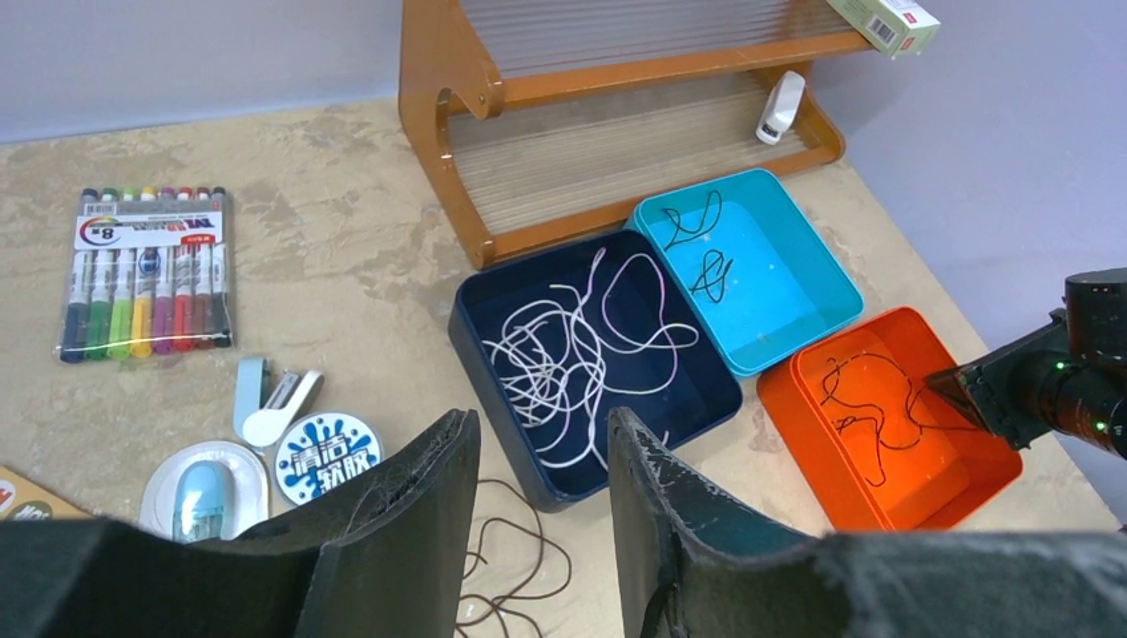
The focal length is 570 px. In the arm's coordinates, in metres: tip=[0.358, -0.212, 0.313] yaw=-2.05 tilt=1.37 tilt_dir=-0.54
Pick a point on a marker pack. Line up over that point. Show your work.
Marker pack: pixel (146, 309)
Spot straight below the gripper: (439, 566)
Offset right in the picture: about -0.226 m
Offset up in the picture: about 0.157 m
Picture right, in the arm's axes = (cos(yaw), sin(yaw)) = (cos(-2.05), sin(-2.05)) = (-0.461, -0.887)
Picture up, in the arm's axes = (-sin(yaw), cos(yaw)) = (0.887, -0.461)
Move = offset right * picture right + offset up * picture up = -0.226 * (-0.461, -0.887) + 0.157 * (0.887, -0.461) = (0.243, 0.128) m
Target = tip + move = (0.358, -0.212) + (0.243, 0.128) = (0.601, -0.084) m
Length of the move = sqrt(0.243^2 + 0.128^2) = 0.275 m
Lined up before the move (within 0.02 m)? 0.275 >= 0.02, so no
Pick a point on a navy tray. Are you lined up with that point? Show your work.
Navy tray: pixel (698, 402)
Spot straight below the gripper: (439, 566)
Offset right in the picture: about 0.210 m
Offset up in the picture: about 0.144 m
Picture right, in the arm's axes = (cos(yaw), sin(yaw)) = (cos(-2.05), sin(-2.05)) = (-0.461, -0.887)
Picture up, in the arm's axes = (-sin(yaw), cos(yaw)) = (0.887, -0.461)
Move = offset right * picture right + offset up * picture up = 0.210 * (-0.461, -0.887) + 0.144 * (0.887, -0.461) = (0.031, -0.253) m
Target = tip + move = (0.358, -0.212) + (0.031, -0.253) = (0.389, -0.465) m
Length of the move = sqrt(0.031^2 + (-0.253)^2) = 0.255 m
Lined up (within 0.02 m)? 0.255 >= 0.02, so no
